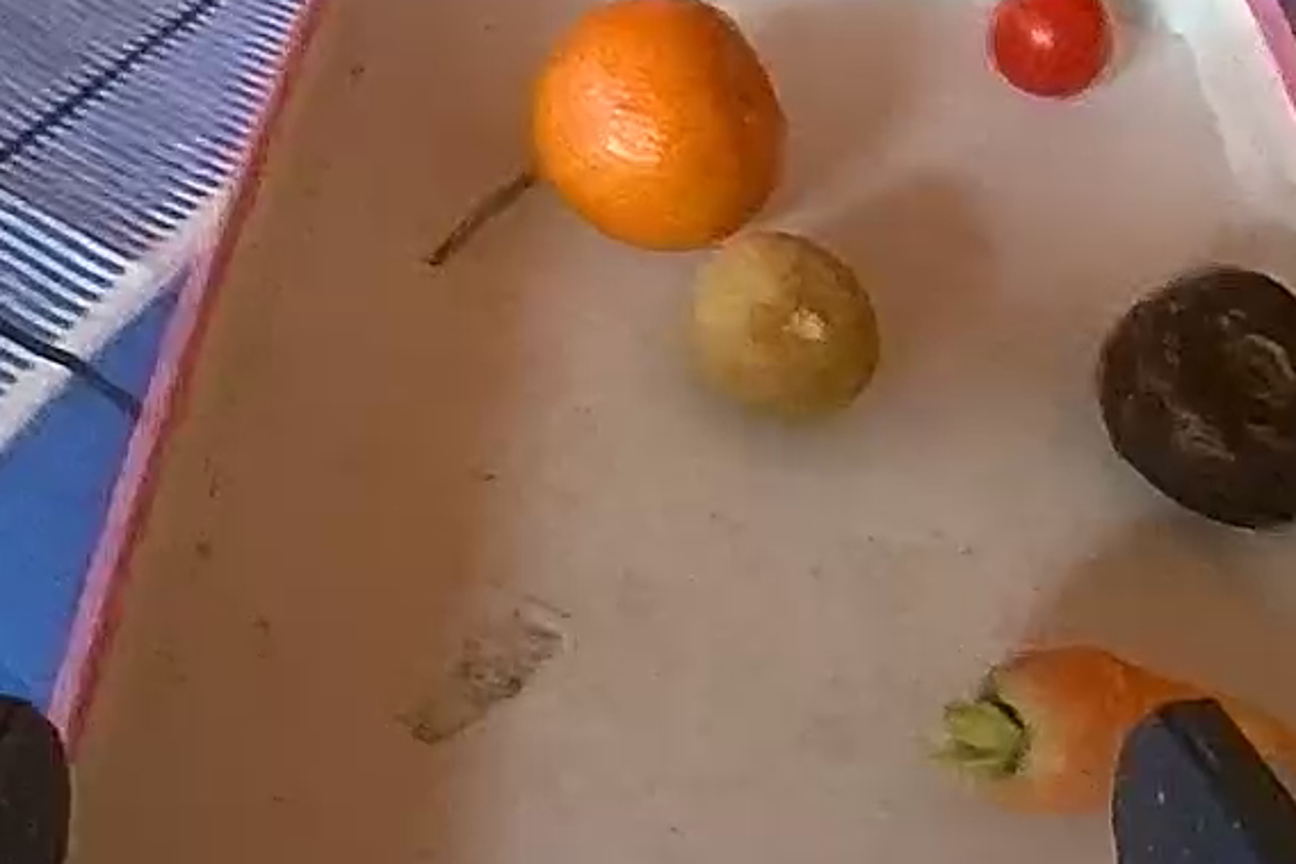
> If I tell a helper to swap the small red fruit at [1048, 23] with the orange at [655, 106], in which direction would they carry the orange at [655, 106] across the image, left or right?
right
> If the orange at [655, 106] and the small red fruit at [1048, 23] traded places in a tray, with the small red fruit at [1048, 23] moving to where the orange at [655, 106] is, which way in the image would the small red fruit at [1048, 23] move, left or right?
left
